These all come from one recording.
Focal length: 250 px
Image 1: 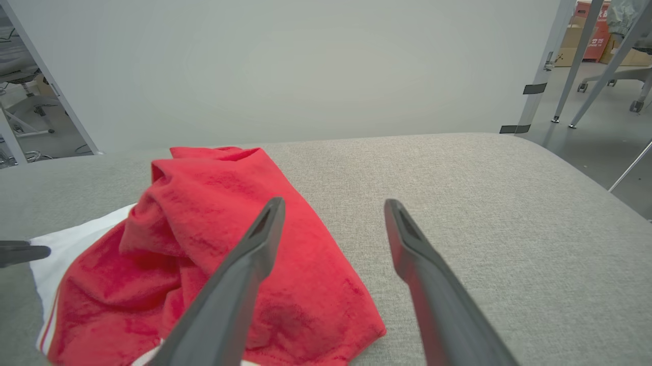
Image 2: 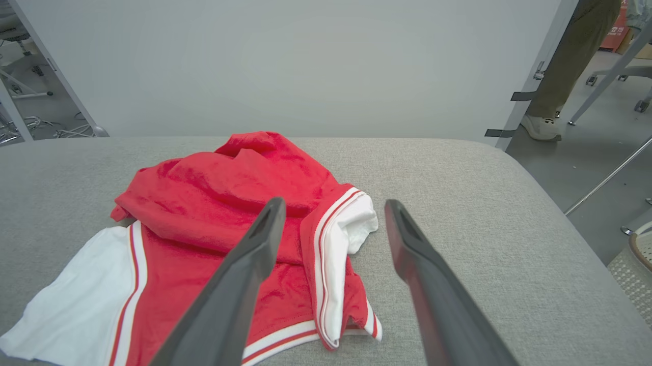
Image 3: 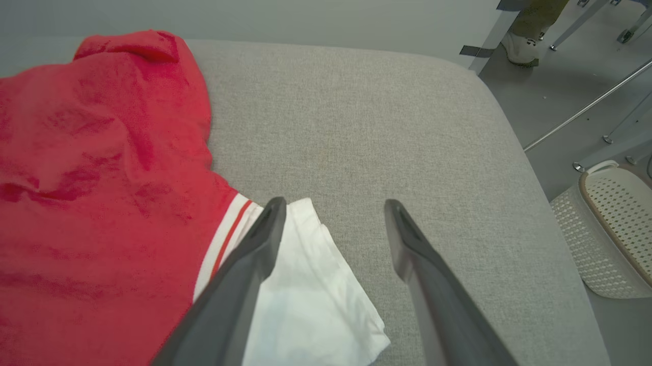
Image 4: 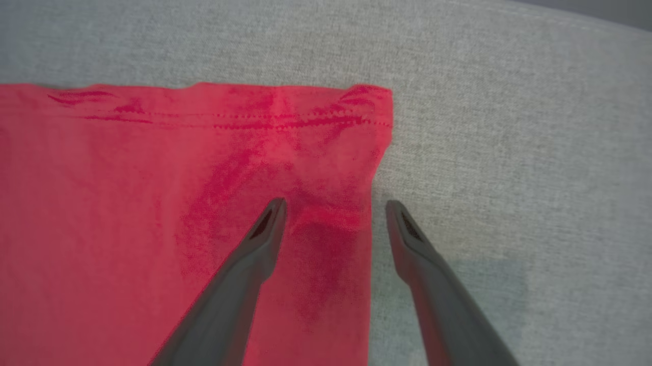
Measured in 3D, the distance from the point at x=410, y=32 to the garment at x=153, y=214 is 17 centimeters.
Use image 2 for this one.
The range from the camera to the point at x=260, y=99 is 63 centimeters.
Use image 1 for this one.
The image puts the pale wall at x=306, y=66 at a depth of 55 centimeters.
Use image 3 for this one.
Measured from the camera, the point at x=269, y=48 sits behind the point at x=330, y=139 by 9 centimeters.
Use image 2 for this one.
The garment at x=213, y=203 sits 30 centimeters from the camera.
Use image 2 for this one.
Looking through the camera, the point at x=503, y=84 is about 52 centimeters away.
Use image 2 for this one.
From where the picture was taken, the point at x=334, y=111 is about 62 centimeters away.
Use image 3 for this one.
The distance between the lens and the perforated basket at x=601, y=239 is 50 centimeters.
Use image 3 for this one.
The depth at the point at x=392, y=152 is 25 centimeters.
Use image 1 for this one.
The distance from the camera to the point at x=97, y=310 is 17 centimeters.
